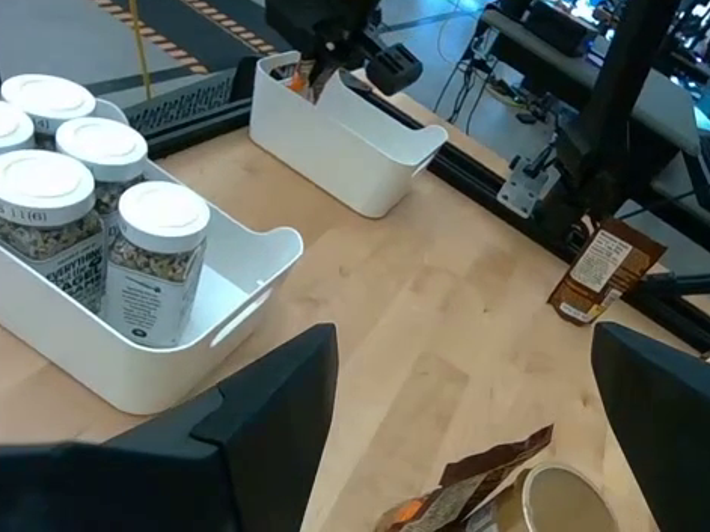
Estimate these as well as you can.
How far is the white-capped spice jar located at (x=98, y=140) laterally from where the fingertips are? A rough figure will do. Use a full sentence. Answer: The side offset from the fingertips to the white-capped spice jar located at (x=98, y=140) works out to 0.19 metres to the left.
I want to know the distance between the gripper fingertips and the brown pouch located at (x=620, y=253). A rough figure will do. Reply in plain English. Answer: Straight-line range from the fingertips to the brown pouch located at (x=620, y=253): 0.44 metres.
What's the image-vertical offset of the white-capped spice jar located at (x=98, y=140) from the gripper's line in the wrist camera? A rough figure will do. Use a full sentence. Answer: The up/down move of the end effector in its own frame that lines it up with the white-capped spice jar located at (x=98, y=140) is 0.03 metres up.
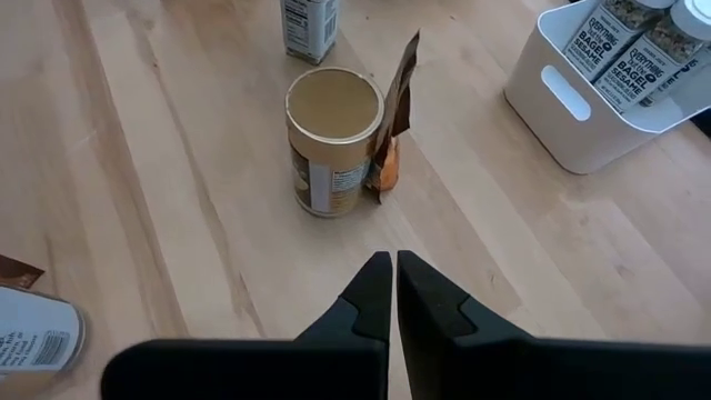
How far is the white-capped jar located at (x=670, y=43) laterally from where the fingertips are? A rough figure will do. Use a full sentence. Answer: The side offset from the fingertips to the white-capped jar located at (x=670, y=43) works out to 0.26 metres to the right.
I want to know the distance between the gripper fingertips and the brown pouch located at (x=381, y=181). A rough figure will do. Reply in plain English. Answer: Straight-line range from the fingertips to the brown pouch located at (x=381, y=181): 0.16 metres.
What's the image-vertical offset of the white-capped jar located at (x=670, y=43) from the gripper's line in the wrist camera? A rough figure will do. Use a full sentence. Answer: The up/down move of the end effector in its own frame that lines it up with the white-capped jar located at (x=670, y=43) is 0.08 metres up.
